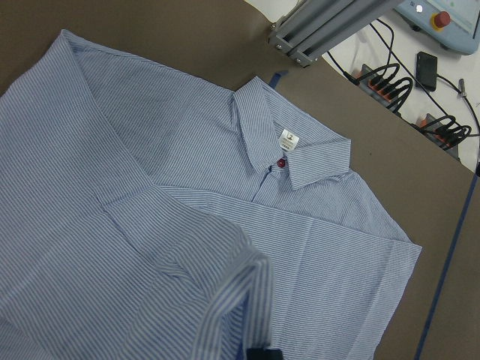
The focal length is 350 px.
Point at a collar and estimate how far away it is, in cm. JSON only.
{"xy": [320, 157], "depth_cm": 47.6}
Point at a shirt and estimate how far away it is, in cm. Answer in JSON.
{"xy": [115, 271], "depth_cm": 33.3}
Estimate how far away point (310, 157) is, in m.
0.471
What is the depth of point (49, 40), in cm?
36.8
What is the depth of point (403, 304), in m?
0.530
